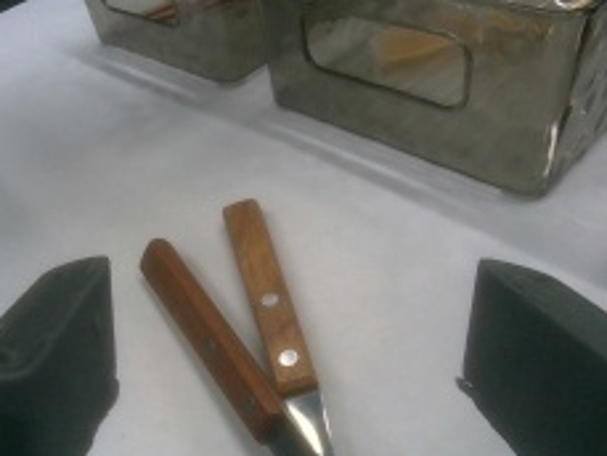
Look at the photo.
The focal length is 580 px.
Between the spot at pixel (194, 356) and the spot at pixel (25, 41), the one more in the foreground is the spot at pixel (194, 356).
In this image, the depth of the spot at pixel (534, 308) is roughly 0.09 metres.
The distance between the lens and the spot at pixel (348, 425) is 0.18 metres.
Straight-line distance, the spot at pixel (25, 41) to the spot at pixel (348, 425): 0.40 metres.
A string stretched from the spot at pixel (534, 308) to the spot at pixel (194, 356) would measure 0.14 metres.
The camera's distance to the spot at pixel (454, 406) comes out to 0.18 metres.
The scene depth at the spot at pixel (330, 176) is 0.27 metres.
